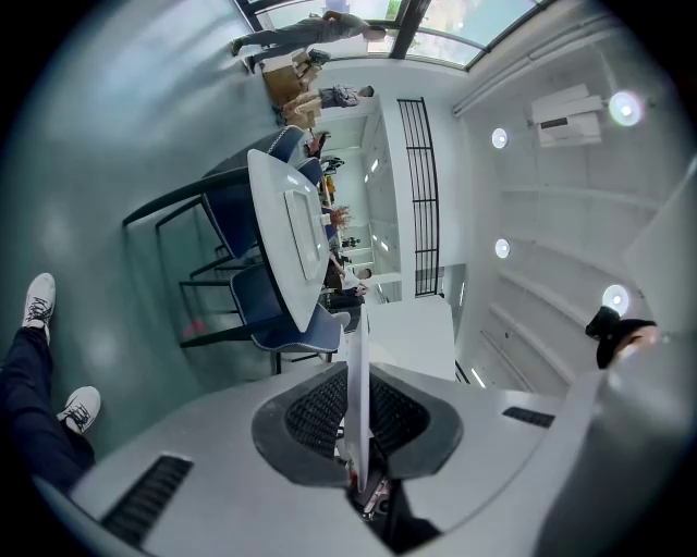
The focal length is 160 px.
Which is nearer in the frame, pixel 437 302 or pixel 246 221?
pixel 246 221

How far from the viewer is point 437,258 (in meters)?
4.68

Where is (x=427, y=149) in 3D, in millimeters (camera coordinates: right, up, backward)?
(2020, 3520, -3519)

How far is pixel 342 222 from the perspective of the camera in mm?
1304

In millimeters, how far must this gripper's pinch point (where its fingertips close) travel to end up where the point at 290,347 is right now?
688

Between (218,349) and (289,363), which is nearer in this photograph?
(218,349)

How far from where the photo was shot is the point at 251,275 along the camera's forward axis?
0.75 m

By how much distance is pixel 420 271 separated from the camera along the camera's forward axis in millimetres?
4922

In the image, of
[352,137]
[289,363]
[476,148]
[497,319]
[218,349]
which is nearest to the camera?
[218,349]

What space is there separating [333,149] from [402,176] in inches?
139.42

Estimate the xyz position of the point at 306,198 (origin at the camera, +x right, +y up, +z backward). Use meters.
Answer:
(-0.235, 0.418, -0.777)

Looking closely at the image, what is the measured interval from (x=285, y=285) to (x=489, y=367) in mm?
7243

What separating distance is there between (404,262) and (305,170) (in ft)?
13.99

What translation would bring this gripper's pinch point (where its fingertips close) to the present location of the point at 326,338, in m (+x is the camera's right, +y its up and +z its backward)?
(-0.142, -0.249, -0.696)

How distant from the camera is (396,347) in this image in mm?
3403

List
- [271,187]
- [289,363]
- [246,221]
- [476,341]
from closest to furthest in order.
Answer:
[271,187], [246,221], [289,363], [476,341]

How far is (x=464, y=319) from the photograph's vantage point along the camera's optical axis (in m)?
5.35

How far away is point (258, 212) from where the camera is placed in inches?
14.40

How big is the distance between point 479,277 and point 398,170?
4263 mm

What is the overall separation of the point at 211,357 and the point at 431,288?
5610mm

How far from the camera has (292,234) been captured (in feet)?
1.96

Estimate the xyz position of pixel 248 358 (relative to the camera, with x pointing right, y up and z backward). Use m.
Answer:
(-0.826, -0.631, -1.114)

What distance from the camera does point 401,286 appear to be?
506.0 centimetres

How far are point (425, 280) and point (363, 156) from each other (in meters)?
5.34

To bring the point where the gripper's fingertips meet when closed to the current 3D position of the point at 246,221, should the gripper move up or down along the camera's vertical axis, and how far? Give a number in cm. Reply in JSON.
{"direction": "up", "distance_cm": 32.2}

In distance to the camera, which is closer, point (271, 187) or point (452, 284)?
point (271, 187)

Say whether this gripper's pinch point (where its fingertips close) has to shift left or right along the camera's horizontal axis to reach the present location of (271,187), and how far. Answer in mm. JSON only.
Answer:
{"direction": "left", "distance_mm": 260}
